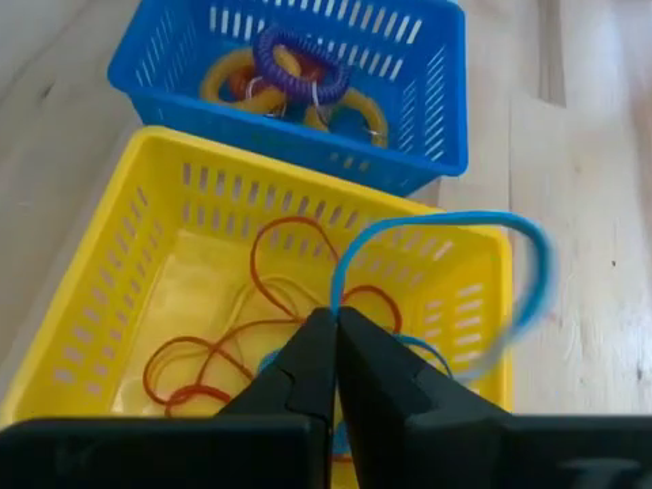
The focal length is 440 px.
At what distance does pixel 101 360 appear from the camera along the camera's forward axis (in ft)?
0.512

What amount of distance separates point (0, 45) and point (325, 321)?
25.0 centimetres

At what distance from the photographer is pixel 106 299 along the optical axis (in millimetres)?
151

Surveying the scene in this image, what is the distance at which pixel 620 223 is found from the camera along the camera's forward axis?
285 millimetres

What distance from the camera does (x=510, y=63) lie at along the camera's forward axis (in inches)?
12.78

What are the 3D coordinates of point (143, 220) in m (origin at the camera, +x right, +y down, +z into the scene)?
(-0.072, -0.009, 0.169)

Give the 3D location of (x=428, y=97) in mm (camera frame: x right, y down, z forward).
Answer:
(54, -78, 238)

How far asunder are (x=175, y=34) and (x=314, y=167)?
0.339 ft

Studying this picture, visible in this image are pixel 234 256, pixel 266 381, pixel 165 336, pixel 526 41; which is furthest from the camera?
pixel 526 41

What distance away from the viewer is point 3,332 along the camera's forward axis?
170mm

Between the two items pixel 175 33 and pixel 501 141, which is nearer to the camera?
pixel 175 33

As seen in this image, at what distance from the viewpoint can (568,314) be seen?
9.67 inches

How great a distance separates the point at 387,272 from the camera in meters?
0.207

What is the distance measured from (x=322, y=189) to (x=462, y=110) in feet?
0.270

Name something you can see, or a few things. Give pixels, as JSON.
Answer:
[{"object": "blue rubber band", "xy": [539, 266]}]

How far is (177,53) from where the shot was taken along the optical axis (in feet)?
0.727

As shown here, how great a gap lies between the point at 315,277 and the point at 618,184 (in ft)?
0.732

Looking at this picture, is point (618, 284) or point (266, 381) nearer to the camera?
point (266, 381)
